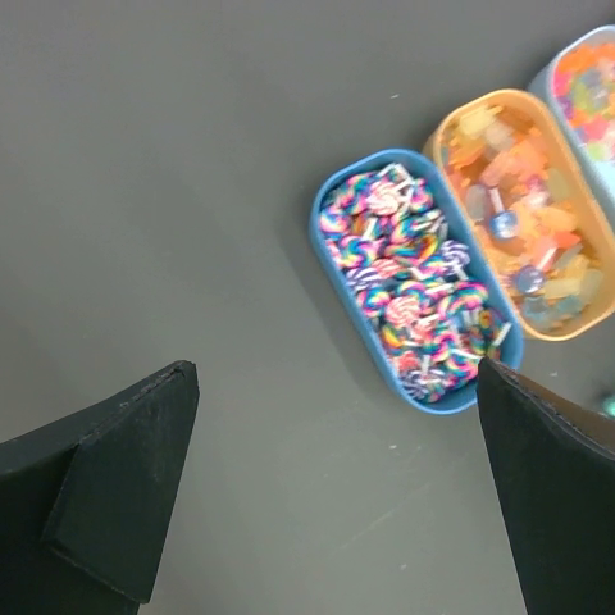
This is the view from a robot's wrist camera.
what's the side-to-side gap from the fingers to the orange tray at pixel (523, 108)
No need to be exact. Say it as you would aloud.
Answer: Fourteen centimetres right
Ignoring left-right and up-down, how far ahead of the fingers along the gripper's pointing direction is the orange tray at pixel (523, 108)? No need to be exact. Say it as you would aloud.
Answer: Twenty-nine centimetres
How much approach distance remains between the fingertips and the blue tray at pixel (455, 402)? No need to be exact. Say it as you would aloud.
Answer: Ten centimetres
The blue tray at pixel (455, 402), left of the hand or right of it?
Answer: Right
